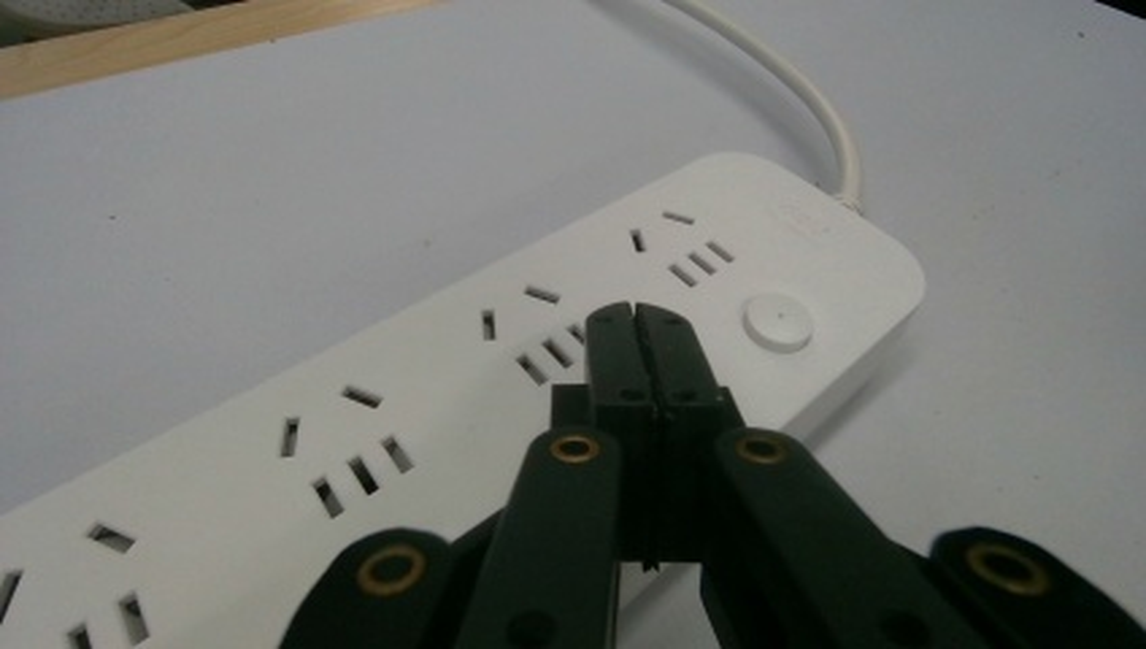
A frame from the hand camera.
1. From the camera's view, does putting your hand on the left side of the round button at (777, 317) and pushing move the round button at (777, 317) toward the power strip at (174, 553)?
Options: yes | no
no
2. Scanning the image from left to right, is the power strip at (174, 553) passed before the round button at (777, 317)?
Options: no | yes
yes
